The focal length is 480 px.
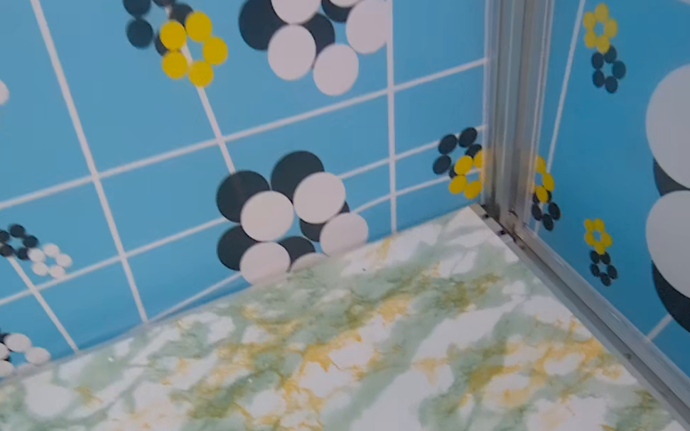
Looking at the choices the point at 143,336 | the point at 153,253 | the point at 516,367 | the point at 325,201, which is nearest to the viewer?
the point at 516,367

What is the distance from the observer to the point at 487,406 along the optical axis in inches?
13.71

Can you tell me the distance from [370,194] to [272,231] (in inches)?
4.43

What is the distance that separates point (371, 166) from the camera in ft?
1.703

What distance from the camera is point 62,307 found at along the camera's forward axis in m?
0.452

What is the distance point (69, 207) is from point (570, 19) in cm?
45.9

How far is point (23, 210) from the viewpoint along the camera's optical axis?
0.398m

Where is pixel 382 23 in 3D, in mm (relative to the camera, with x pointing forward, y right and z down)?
(454, 28, -156)

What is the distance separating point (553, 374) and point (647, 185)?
154 mm

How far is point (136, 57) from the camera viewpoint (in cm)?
38.4

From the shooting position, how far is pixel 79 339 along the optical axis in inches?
18.61

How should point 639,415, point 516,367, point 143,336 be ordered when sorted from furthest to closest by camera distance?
1. point 143,336
2. point 516,367
3. point 639,415

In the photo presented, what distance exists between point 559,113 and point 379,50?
0.561ft

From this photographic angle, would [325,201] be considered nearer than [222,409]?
No

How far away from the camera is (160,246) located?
0.465 meters

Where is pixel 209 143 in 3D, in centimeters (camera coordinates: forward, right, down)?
(44.0, -12.8, -6.2)

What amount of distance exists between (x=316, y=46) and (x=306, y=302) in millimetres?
214

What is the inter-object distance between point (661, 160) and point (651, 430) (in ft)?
0.589

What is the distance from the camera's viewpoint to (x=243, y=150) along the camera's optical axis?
0.456 meters

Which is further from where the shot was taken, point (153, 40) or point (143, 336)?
point (143, 336)

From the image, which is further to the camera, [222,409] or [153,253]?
[153,253]

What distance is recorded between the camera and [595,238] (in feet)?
1.530

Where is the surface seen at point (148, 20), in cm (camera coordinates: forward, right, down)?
(37.6, -15.8, -14.4)
